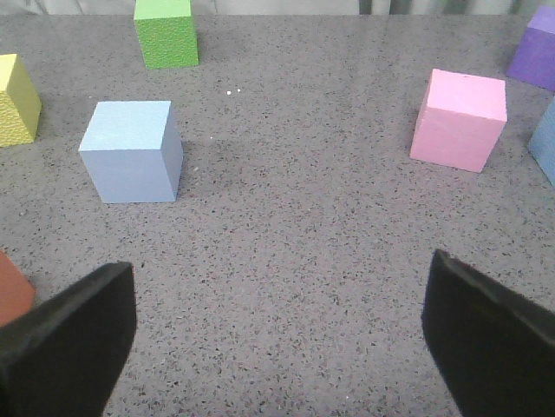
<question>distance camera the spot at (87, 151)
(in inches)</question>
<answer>Somewhere near 12.5 in.</answer>
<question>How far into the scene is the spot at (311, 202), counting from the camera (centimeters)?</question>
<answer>Roughly 36.2 cm from the viewpoint.</answer>
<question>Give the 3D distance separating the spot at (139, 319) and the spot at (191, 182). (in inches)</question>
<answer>Roughly 5.1 in in a straight line.</answer>
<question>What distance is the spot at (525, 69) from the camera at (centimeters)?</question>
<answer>About 47.3 cm.</answer>
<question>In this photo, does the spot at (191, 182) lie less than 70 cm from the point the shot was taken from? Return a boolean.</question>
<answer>True</answer>
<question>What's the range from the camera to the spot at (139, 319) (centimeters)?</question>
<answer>About 29.2 cm.</answer>
